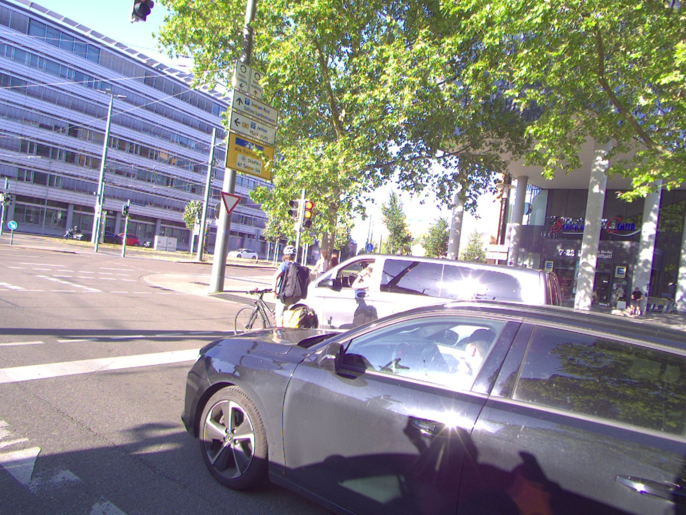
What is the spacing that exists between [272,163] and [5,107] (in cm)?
5109

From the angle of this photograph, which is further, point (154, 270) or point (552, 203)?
point (552, 203)

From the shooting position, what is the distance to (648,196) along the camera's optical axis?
1074 centimetres

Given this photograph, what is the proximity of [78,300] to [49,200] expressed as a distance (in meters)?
53.9

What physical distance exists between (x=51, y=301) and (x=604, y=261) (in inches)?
1327

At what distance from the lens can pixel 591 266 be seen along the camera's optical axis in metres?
22.4

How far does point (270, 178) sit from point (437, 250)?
32.9 metres

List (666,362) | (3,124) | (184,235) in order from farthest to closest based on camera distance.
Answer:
(184,235)
(3,124)
(666,362)

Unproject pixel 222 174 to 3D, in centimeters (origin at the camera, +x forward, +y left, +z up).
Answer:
(7394, 2074, 1364)

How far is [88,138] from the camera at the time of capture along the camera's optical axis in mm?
56739

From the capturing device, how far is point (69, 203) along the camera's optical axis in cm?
5531

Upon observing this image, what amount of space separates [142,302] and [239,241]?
70895 mm

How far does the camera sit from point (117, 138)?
59328 millimetres

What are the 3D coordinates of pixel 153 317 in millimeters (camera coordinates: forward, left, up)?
(8919, 3945, -1212)

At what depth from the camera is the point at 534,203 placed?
130 feet

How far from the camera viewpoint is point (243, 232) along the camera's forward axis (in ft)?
260

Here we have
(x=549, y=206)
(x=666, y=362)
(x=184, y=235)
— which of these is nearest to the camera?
(x=666, y=362)

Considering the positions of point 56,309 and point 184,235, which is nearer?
point 56,309

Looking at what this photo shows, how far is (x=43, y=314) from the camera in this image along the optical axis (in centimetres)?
771

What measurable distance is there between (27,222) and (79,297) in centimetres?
5849

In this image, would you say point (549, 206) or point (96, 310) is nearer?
point (96, 310)

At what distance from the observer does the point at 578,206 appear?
4122 centimetres

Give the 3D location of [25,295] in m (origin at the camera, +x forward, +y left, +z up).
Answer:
(9.46, 6.94, -0.81)
